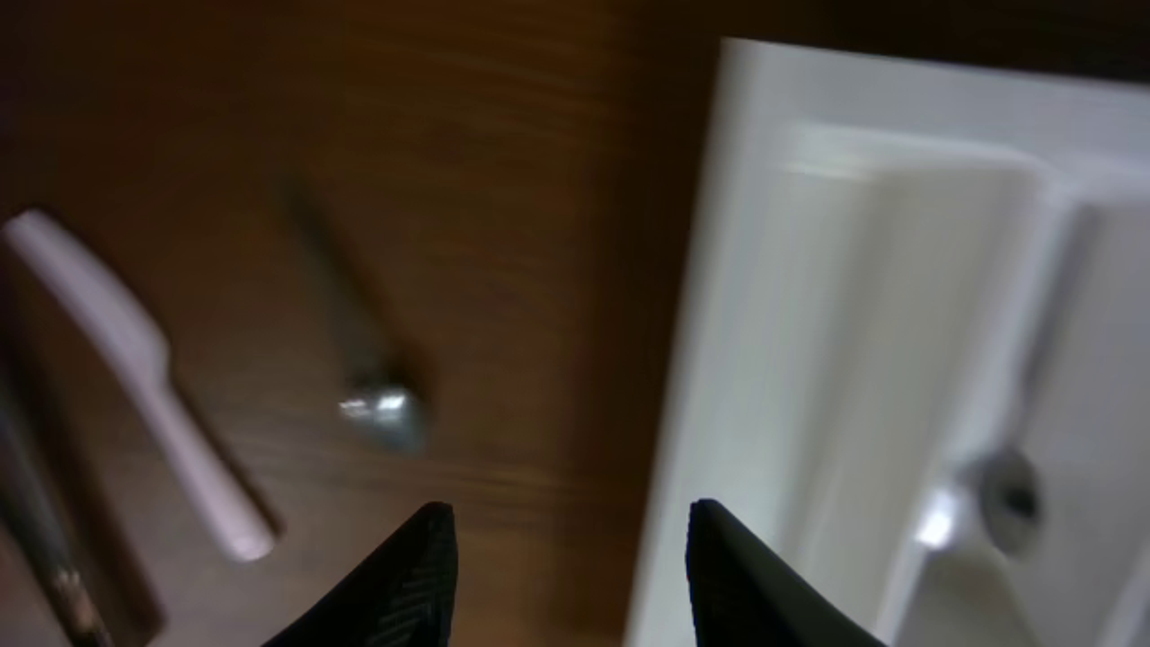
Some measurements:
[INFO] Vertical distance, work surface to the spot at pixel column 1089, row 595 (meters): 0.03
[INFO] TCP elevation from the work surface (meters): 0.15
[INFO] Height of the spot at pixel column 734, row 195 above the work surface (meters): 0.05
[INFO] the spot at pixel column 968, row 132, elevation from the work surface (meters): 0.05
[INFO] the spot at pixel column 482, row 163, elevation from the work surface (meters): 0.00
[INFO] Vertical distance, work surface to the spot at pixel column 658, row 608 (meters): 0.05
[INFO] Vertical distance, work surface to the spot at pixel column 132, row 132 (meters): 0.00
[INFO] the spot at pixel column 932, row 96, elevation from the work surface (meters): 0.05
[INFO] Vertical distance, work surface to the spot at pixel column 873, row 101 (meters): 0.05
